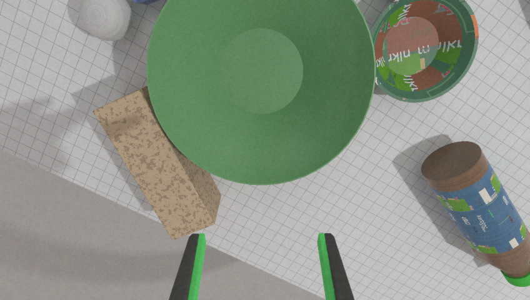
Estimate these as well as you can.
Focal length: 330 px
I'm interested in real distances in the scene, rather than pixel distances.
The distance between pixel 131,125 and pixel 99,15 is 0.087 m.
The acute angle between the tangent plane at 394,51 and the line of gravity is 90 deg.
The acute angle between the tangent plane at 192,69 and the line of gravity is 42 deg.
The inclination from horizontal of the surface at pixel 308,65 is 46 deg.
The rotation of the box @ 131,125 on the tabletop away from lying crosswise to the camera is 67 deg.
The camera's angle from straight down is 20 deg.
